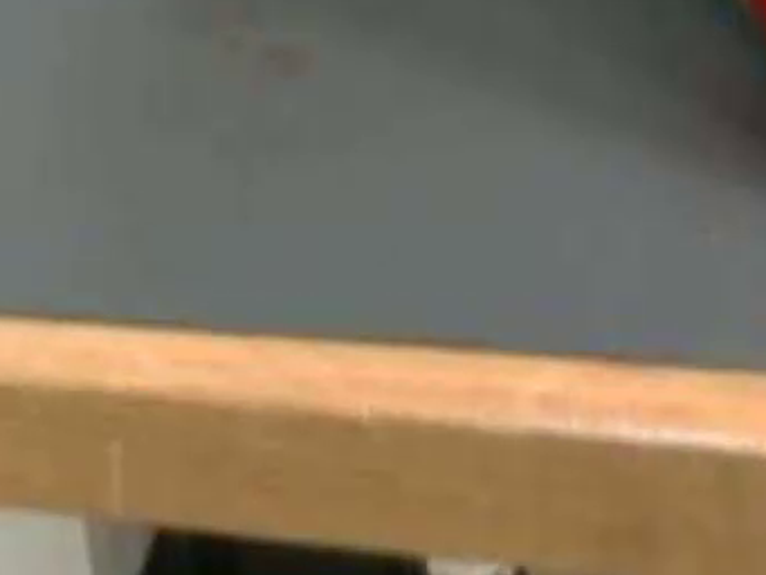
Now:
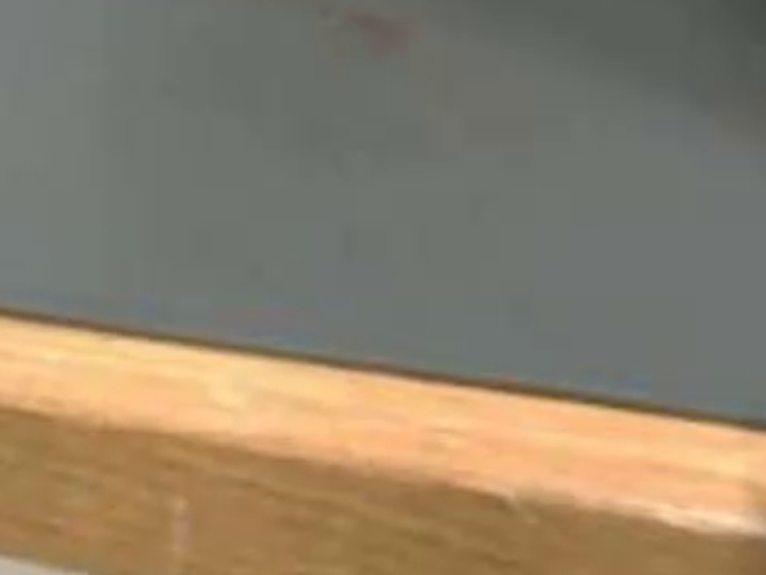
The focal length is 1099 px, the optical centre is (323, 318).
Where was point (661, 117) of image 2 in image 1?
[514, 119]
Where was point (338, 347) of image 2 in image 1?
[234, 321]
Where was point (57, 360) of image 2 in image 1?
[9, 347]
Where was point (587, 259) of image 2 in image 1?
[440, 239]
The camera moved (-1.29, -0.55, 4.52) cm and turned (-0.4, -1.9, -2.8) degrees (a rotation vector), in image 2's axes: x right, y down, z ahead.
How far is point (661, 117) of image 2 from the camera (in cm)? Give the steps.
Same point in image 1: (514, 119)
Lens distortion: small, but non-square pixels can throw off triangulation
Estimated depth ≈ 24.5 cm
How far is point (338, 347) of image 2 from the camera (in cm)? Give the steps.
Same point in image 1: (234, 321)
Lens distortion: small
Corrected for the turn = (234, 321) rotated by (0.4, 1.9, 2.8) degrees = (271, 310)
Disparity in x = 271 - 338 = -67 px
Pixels from centre = 271 - 323 = -52 px
Depth = (focal length × move right - pixels from centre × move ahead) / disparity = (1099 × (-1.29) - (-52) × 4.52) / (-67) = (-1417.71 - (-235.04)) / (-67) = -1182.67 / (-67) = 17.7 cm
